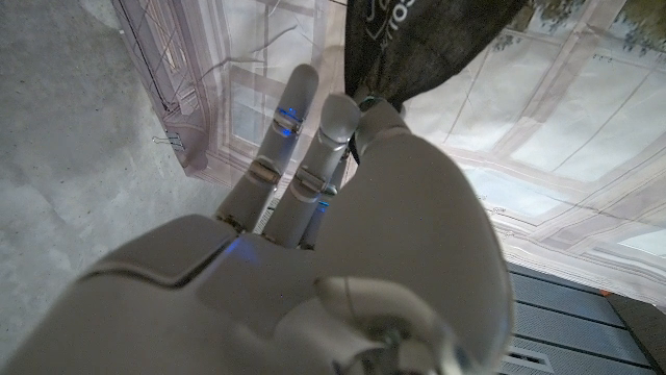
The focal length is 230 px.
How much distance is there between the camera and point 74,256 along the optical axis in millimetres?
564

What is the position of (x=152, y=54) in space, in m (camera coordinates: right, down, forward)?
(-0.374, -0.263, 0.469)

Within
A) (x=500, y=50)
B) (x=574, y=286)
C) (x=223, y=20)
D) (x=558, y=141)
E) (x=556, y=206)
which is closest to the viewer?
(x=500, y=50)

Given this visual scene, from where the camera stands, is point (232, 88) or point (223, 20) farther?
point (232, 88)

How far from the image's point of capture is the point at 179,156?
661 millimetres

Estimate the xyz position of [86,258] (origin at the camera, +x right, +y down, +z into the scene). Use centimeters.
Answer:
(-64.4, 15.1, 59.6)

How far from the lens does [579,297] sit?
1584 millimetres

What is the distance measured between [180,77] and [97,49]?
0.625 feet

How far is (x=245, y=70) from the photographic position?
0.458 metres

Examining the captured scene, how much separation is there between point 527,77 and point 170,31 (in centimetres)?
60.8

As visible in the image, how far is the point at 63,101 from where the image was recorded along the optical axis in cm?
46.7

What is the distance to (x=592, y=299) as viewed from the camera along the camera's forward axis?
1598 millimetres

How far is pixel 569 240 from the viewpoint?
1.738 ft

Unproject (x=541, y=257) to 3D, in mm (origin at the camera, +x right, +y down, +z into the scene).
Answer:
(526, 148, 596)

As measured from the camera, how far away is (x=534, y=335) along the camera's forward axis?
4.353 feet

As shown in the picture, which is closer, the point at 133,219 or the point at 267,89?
the point at 267,89

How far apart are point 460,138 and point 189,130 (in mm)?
619

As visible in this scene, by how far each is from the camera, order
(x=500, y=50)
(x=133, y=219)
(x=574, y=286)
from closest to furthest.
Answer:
1. (x=500, y=50)
2. (x=133, y=219)
3. (x=574, y=286)

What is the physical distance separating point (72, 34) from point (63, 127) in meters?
0.169

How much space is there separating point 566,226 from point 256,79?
28.06 inches

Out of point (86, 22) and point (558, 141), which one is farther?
point (86, 22)

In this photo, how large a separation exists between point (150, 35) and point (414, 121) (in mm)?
520

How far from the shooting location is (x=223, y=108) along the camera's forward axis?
51.8cm
